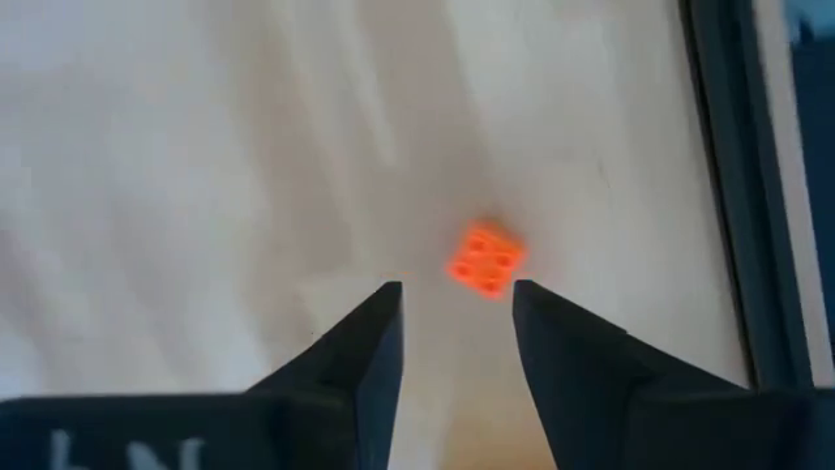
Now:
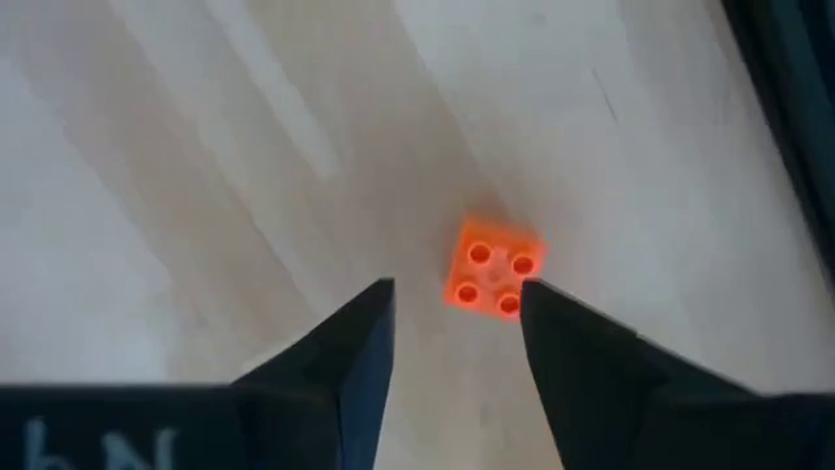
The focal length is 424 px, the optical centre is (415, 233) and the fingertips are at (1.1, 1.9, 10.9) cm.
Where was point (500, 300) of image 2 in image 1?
[487, 281]
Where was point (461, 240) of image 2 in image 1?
[466, 234]
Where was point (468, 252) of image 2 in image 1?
[469, 243]
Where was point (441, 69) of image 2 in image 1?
[488, 116]
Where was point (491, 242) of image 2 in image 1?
[486, 240]
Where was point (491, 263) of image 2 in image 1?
[483, 254]
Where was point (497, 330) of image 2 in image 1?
[483, 304]
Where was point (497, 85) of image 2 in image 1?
[522, 134]
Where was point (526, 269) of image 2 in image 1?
[506, 264]
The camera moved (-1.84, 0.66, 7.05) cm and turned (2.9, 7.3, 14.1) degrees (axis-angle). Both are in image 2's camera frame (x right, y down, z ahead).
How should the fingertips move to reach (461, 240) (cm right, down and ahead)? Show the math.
Same point in image 1: (466, 234)
Lens distortion: small
With the camera's turn undone = (466, 234) rotated by (-2.9, -7.3, -14.1) degrees = (414, 249)
Disparity in x = 414 − 461 = -47 px
Pixels from centre = 414 − 415 = -1 px
Depth = (focal length × move right − pixels from centre × move ahead) ÷ disparity = (424 × (-1.84) − (-1) × 7.05) ÷ (-47) = (-780.16 − (-7.05)) ÷ (-47) = -773.11 ÷ (-47) = 16.4 cm
Right of the camera = (x − centre x) × depth ÷ focal length = (461 − 415) × 16.4 ÷ 424 = 1.8 cm
Down from the camera = (y − centre y) × depth ÷ focal length = (240 − 233) × 16.4 ÷ 424 = 0.3 cm
From the fingertips = (right, down, depth) − fingertips = (1.8, 0.3, 16.4) − (1.1, 1.9, 10.9) = (0.7, -1.6, 5.5) cm
Would closing now pinch that exact spot? no
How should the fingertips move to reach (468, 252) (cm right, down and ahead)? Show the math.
Same point in image 1: (469, 243)
Lens distortion: small
With the camera's turn undone = (469, 243) rotated by (-2.9, -7.3, -14.1) degrees = (419, 257)
Disparity in x = 419 − 468 = -49 px
Pixels from centre = 419 − 415 = 4 px
Depth = (focal length × move right − pixels from centre × move ahead) ÷ disparity = (424 × (-1.84) − 4 × 7.05) ÷ (-49) = (-780.16 − 28.2) ÷ (-49) = -808.36 ÷ (-49) = 16.5 cm
Right of the camera = (x − centre x) × depth ÷ focal length = (468 − 415) × 16.5 ÷ 424 = 2.1 cm
Down from the camera = (y − centre y) × depth ÷ focal length = (252 − 233) × 16.5 ÷ 424 = 0.7 cm
From the fingertips = (right, down, depth) − fingertips = (2.1, 0.7, 16.5) − (1.1, 1.9, 10.9) = (1.0, -1.2, 5.6) cm
Would closing now pinch that exact spot? no
